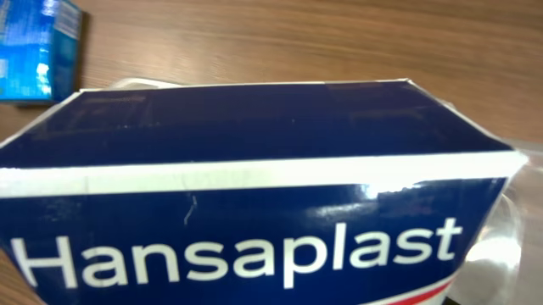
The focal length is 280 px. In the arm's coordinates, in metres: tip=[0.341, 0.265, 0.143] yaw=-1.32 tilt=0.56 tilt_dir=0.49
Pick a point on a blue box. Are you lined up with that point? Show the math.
Blue box: pixel (40, 22)
Where the gripper would land: (295, 210)
Offset right in the picture: about -0.256 m
Offset up in the picture: about 0.186 m
Picture right, in the arm's axes = (cos(yaw), sin(yaw)) = (cos(-1.32), sin(-1.32)) = (0.248, -0.969)
Picture up, in the arm's axes = (-sin(yaw), cos(yaw)) = (0.969, 0.248)
Move = offset right * picture right + offset up * picture up = -0.256 * (0.248, -0.969) + 0.186 * (0.969, 0.248) = (0.117, 0.294) m
New position = tip + move = (0.341, 0.265) + (0.117, 0.294) = (0.458, 0.559) m
Distance to move = sqrt(0.117^2 + 0.294^2) = 0.316 m
Lined up (within 0.02 m)? 0.316 >= 0.02, so no
